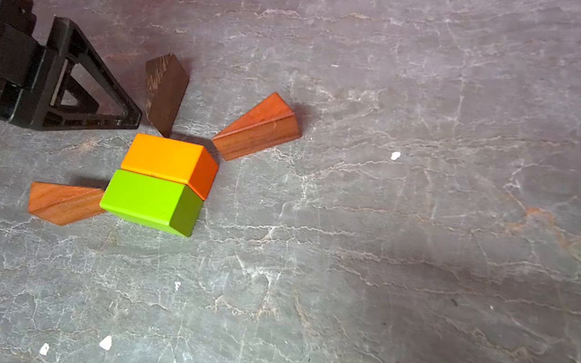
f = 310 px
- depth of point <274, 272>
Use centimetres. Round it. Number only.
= 21
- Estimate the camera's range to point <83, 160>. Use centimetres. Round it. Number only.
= 29
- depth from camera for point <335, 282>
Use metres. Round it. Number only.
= 0.20
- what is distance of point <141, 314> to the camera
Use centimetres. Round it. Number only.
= 22
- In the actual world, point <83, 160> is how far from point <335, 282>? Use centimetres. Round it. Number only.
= 25
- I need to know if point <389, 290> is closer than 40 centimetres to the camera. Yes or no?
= yes
